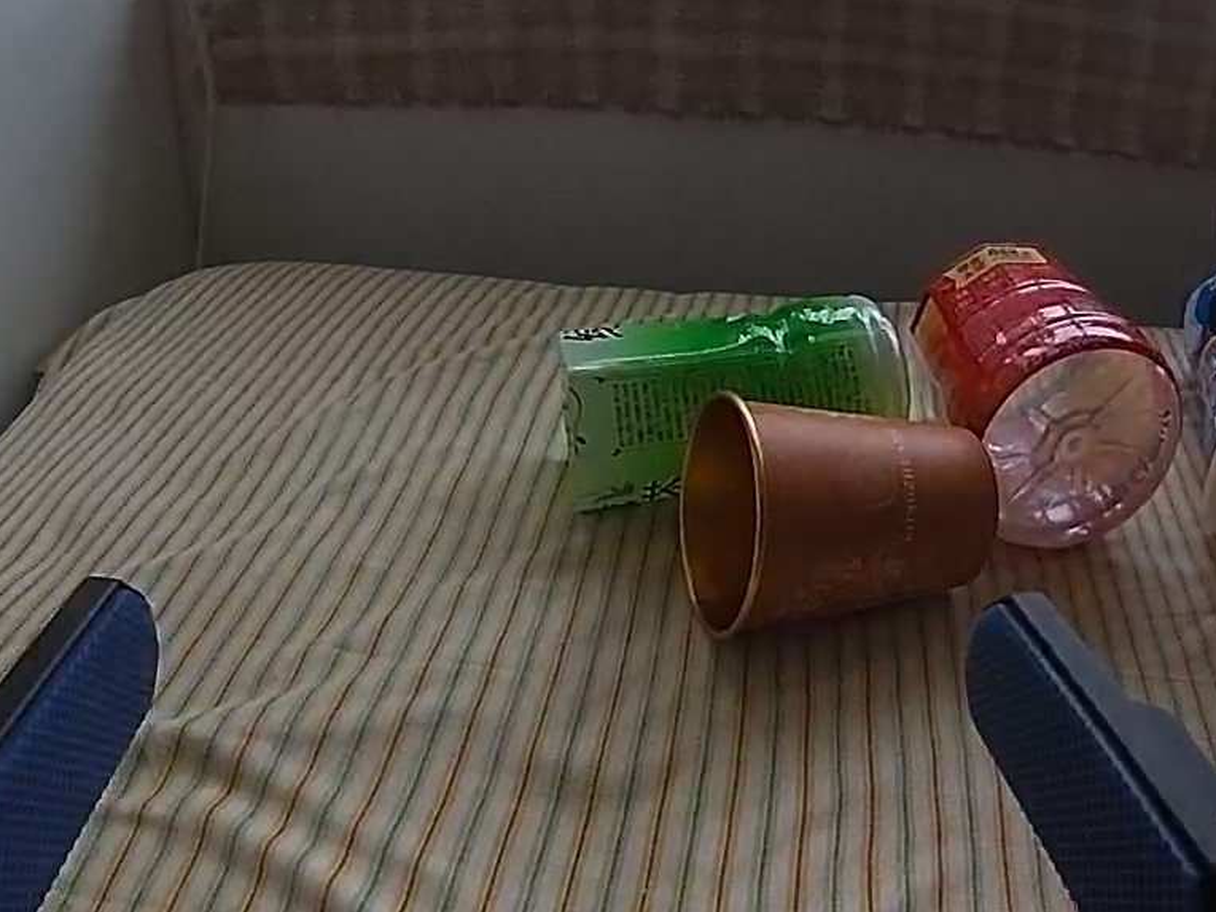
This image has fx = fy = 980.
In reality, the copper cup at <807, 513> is 5.6 cm wide.
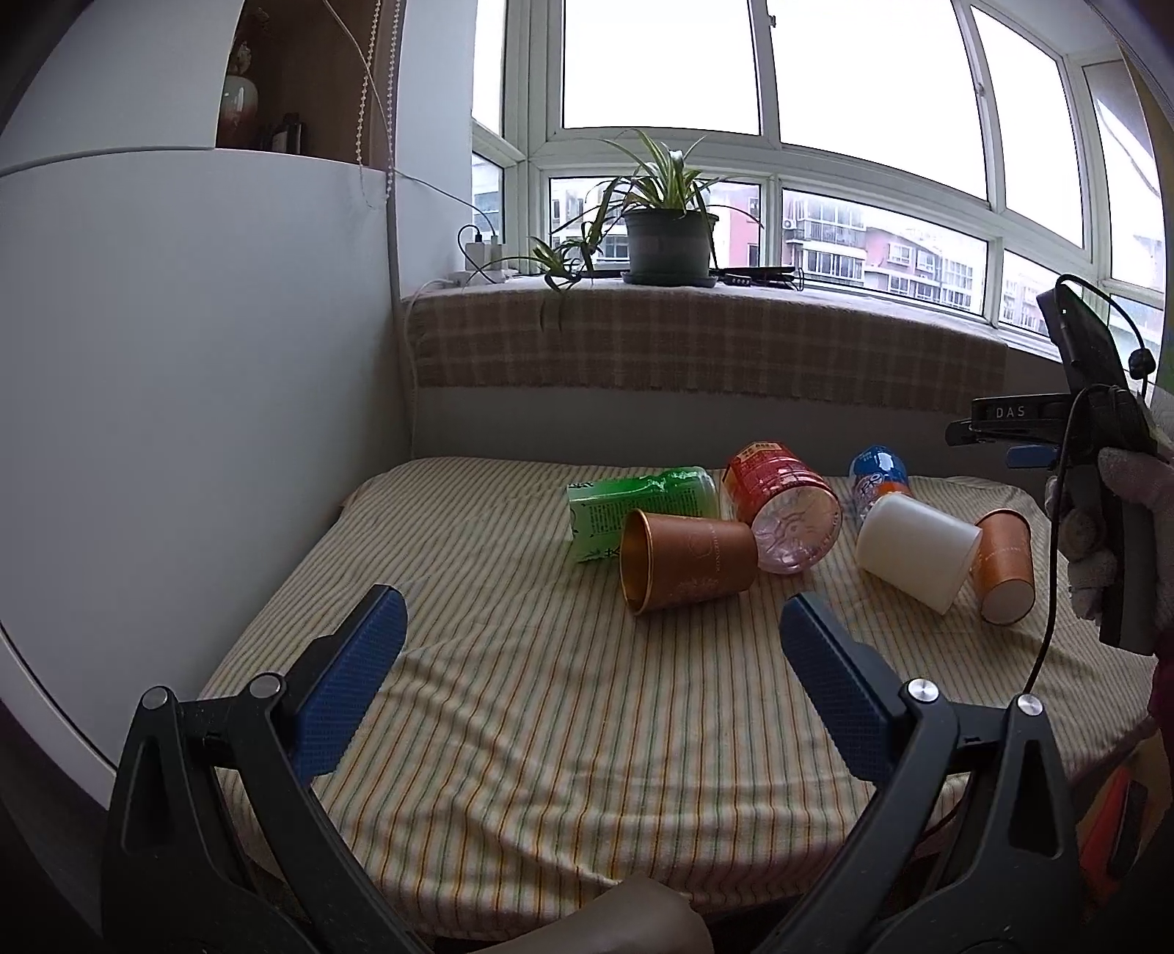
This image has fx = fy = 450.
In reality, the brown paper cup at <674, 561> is 5.6 cm wide.
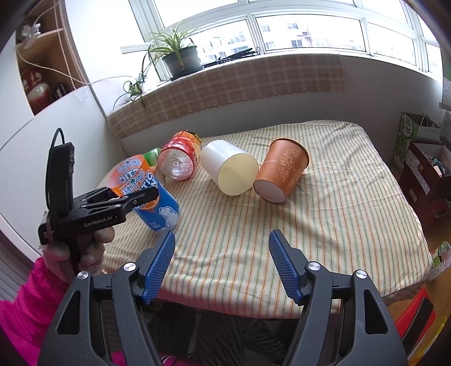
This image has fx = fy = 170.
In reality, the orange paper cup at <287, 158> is 5.6 cm wide.
